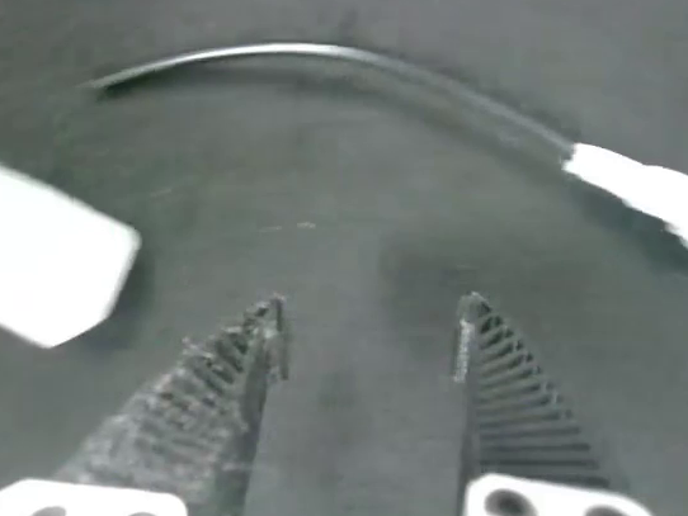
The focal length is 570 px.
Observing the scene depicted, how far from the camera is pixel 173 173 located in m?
0.153

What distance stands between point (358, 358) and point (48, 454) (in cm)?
9.4

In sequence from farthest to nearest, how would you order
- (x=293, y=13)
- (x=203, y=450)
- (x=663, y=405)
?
(x=663, y=405), (x=293, y=13), (x=203, y=450)

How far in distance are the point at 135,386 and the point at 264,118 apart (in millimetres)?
83

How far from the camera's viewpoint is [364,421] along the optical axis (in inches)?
6.52

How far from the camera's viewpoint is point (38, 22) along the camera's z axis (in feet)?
0.477

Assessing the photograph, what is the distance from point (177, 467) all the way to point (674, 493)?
0.152 m

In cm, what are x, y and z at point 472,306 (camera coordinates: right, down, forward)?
(2.7, 1.0, 12.0)

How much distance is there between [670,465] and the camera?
16.8cm

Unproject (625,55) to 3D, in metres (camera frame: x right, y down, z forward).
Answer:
(0.072, -0.052, 0.148)

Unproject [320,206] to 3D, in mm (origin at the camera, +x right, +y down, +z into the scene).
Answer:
(-6, -14, 154)

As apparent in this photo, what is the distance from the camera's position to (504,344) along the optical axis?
0.359 feet

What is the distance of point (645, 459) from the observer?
0.168 meters

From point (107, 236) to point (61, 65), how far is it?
46mm

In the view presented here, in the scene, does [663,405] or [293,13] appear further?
[663,405]

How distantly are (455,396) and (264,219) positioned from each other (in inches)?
2.86

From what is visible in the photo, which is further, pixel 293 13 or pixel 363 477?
pixel 363 477

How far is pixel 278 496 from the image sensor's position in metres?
0.169

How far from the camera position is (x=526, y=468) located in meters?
0.085

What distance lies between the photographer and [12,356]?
162 mm

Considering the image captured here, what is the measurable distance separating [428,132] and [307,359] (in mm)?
70

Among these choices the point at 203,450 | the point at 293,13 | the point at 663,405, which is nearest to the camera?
the point at 203,450

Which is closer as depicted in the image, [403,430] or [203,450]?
[203,450]
